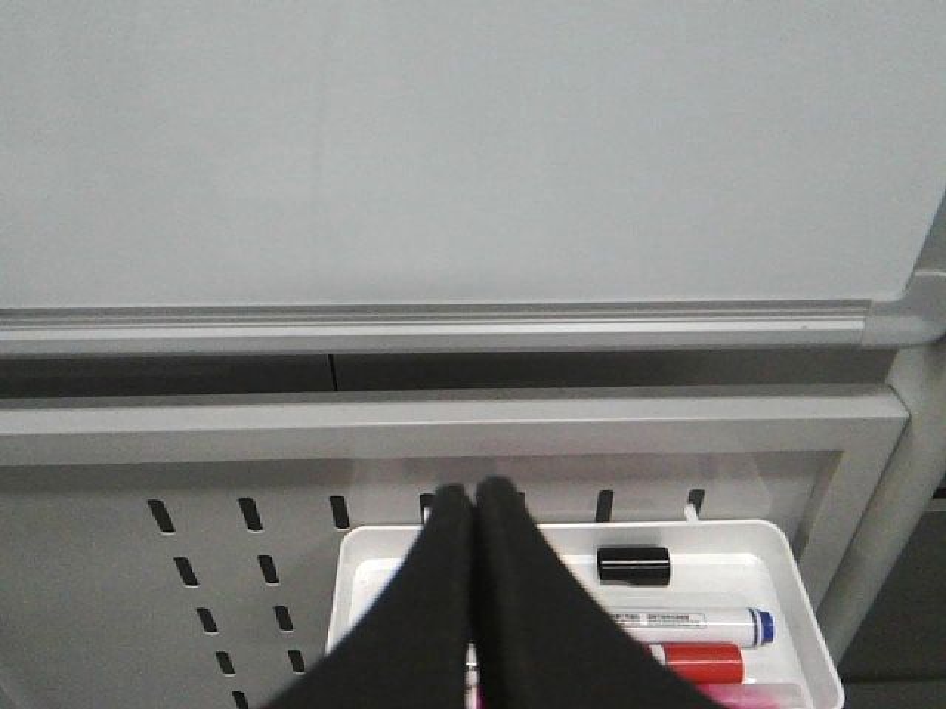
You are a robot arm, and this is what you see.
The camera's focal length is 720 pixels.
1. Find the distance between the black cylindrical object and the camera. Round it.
0.33 meters
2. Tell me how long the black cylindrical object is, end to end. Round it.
0.03 meters
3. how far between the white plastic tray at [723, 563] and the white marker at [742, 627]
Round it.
0.03 meters
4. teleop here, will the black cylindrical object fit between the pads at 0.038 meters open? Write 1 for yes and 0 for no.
1
